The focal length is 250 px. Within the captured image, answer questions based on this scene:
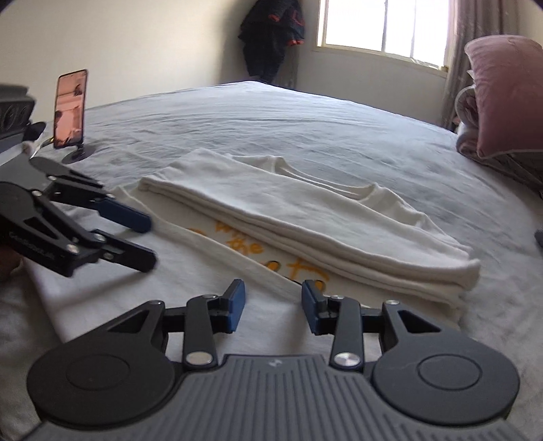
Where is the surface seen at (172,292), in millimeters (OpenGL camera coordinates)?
(-63, -42, -145)

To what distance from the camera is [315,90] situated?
243.6 centimetres

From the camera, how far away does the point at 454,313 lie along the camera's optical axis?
5.24 inches

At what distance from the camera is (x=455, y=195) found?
13.26 inches

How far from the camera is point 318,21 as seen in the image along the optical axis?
2.010 metres

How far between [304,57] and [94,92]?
2.117 meters

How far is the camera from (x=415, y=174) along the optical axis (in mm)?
393

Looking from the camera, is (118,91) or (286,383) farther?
(118,91)

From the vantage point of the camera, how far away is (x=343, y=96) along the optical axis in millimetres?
2298

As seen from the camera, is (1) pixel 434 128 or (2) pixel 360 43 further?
(2) pixel 360 43

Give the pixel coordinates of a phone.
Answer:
(70, 109)

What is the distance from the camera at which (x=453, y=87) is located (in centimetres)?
149.3

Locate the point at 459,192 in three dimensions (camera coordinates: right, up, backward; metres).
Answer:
(0.322, 0.055, -0.347)

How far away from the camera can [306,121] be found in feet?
2.146

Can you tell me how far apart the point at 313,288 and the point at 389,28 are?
2858mm

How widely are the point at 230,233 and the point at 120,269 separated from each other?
0.319 ft

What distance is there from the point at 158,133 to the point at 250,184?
1.143ft
